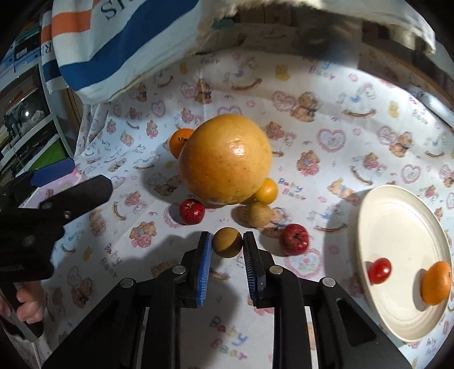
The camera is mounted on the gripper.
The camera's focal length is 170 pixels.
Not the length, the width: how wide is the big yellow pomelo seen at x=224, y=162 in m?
0.072
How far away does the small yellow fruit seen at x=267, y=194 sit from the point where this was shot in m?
0.165
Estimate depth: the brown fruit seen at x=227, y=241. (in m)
0.119
